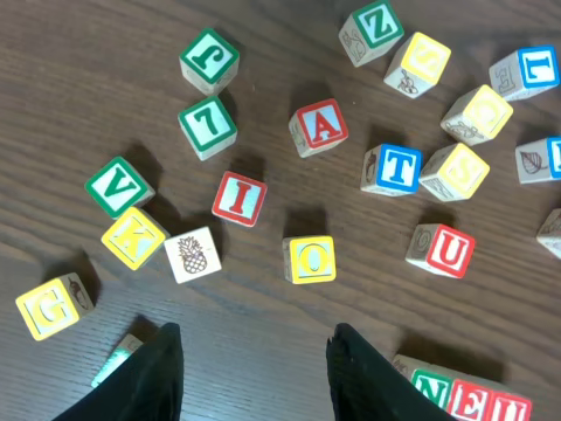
Suppose a straight sweep across the picture passes the yellow cube at (454, 173) and then the yellow-faced cube at (134, 237). Does it end on the left or right side?
(a) right
(b) left
b
Pushing the yellow cube at (454, 173) over toward the yellow-faced cube at (134, 237): left or right, camera view?
(a) left
(b) right
a
If the robot kept only the right half of the image, would the pineapple-picture cube at (192, 249) still be visible?
(a) yes
(b) no
b
With a dark bar growing down from the image's top, would the yellow cube at (454, 173) stay uncovered longer than the yellow-faced cube at (134, 237)?
(a) no
(b) yes
a
